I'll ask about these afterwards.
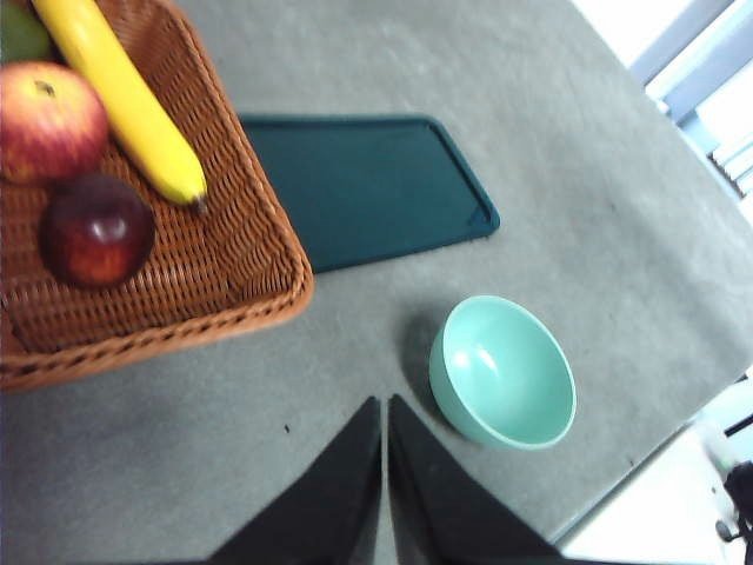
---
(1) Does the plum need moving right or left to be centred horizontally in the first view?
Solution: right
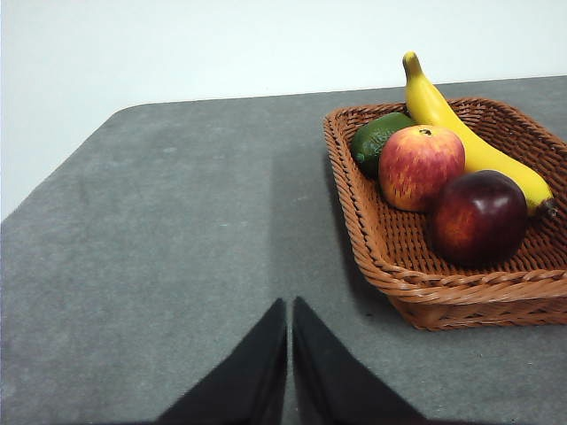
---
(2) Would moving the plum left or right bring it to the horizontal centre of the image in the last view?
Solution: left
